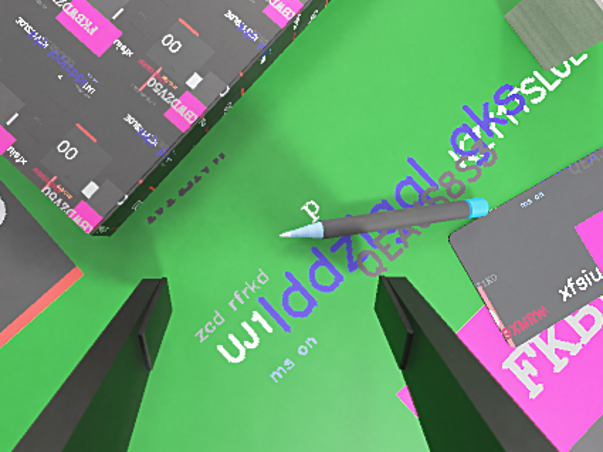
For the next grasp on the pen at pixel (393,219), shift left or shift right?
right

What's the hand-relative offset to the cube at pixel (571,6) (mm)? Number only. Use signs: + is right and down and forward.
(+114, -97, +53)

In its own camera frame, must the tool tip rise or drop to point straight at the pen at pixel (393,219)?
up

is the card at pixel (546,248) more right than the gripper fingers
Yes.

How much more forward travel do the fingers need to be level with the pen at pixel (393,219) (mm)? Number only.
22

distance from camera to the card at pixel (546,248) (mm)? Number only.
147

